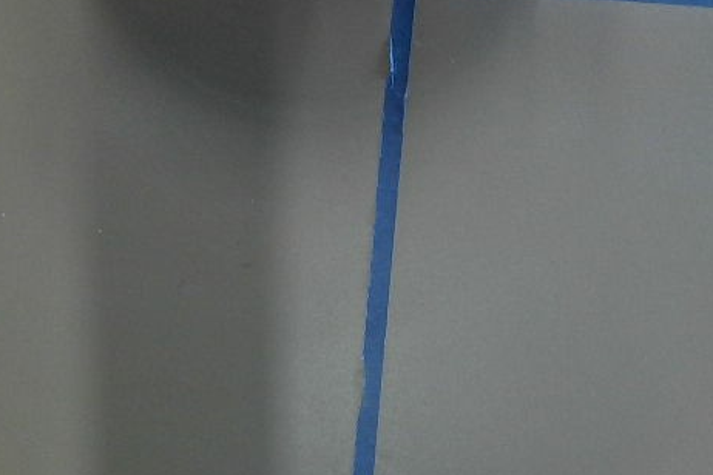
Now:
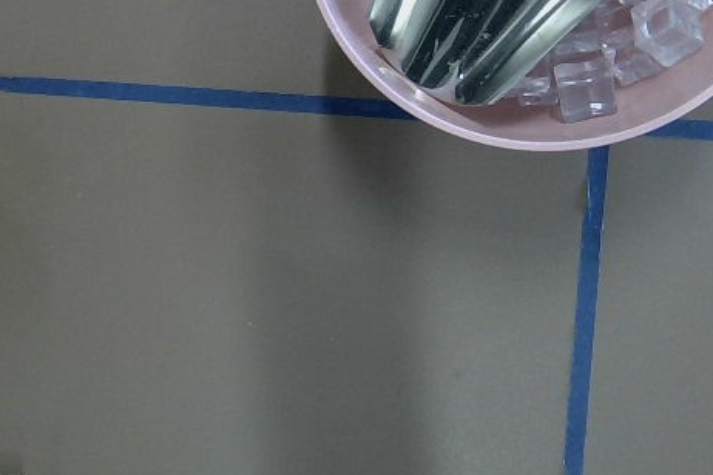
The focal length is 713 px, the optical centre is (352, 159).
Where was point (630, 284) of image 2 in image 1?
[436, 159]
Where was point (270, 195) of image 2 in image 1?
[19, 61]
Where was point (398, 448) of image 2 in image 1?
[180, 350]
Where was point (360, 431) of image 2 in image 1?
[135, 333]
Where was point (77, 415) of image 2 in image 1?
out of view
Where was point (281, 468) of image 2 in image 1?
[46, 379]
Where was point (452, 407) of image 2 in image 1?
[240, 303]
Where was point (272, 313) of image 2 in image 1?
[27, 203]
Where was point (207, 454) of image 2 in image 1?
out of view
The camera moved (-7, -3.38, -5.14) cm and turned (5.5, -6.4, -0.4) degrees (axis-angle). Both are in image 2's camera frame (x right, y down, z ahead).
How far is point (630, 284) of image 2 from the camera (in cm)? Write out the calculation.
Match in image 1: (436, 159)
Lens distortion: small
Without the rotation = (436, 159) rotated by (-5.5, 6.4, 0.4) degrees = (519, 229)
Parallax in x = 519 - 630 = -111 px
Pixels from centre = 519 - 352 = 167 px
Depth = (focal length * move right - pixels from centre * move ahead) / parallax = (713 * (-7) - 167 * (-5.14)) / (-111) = (-4991 - (-858.38)) / (-111) = -4132.62 / (-111) = 37.2 cm
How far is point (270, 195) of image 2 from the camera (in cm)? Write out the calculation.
Match in image 1: (19, 61)
Lens distortion: small
Without the rotation = (19, 61) rotated by (-5.5, 6.4, 0.4) degrees = (114, 131)
Parallax in x = 114 - 270 = -156 px
Pixels from centre = 114 - 352 = -238 px
Depth = (focal length * move right - pixels from centre * move ahead) / parallax = (713 * (-7) - (-238) * (-5.14)) / (-156) = (-4991 - 1223.32) / (-156) = -6214.32 / (-156) = 39.8 cm
